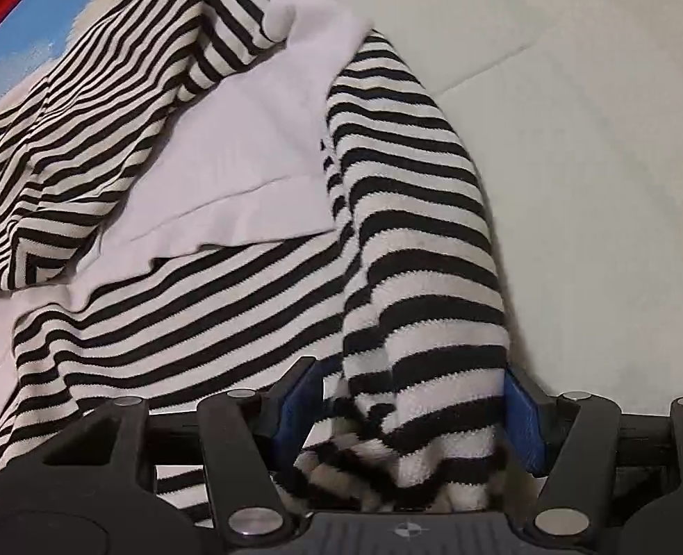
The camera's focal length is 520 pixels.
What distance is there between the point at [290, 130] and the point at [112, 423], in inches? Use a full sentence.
The distance from the point at [290, 130] to the point at [112, 423] is 8.5 inches.

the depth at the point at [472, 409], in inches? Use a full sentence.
The distance between the camera and the point at [472, 409] comes out to 5.0 inches.

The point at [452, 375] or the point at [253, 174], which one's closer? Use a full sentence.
Of the point at [253, 174] and the point at [452, 375], the shallower in depth is the point at [452, 375].

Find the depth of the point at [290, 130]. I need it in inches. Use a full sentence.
The camera sees the point at [290, 130] at a depth of 10.8 inches.

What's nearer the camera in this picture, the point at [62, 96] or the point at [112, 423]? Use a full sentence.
Between the point at [62, 96] and the point at [112, 423], the one closer to the camera is the point at [112, 423].

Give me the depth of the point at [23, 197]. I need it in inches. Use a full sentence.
Looking through the camera, the point at [23, 197] is about 12.9 inches away.

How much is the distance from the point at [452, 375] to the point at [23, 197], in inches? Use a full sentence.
Between the point at [452, 375] and the point at [23, 197], the distance is 13.4 inches.

